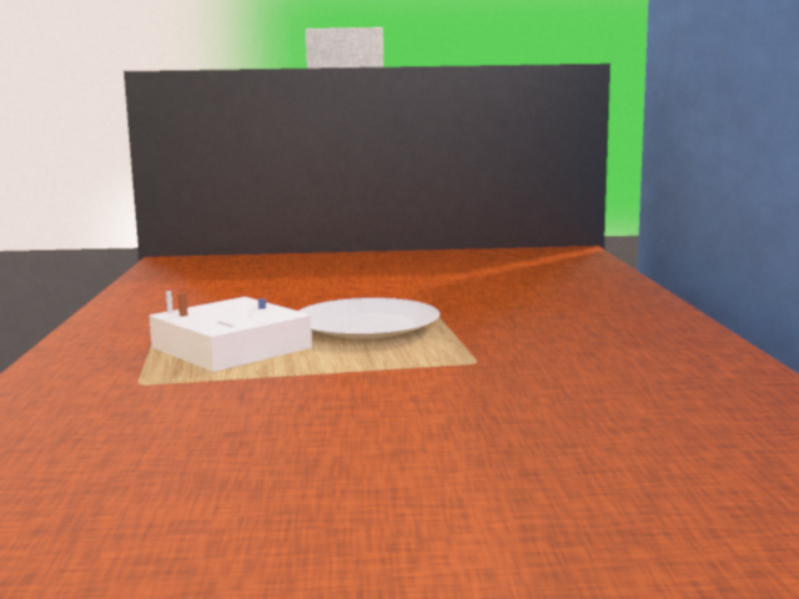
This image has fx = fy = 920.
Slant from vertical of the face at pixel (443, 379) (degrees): 90
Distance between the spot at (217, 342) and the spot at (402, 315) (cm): 28.6
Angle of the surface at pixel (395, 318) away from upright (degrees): 88
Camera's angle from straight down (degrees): 77
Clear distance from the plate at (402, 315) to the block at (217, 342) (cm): 1.2
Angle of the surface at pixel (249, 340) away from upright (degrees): 0
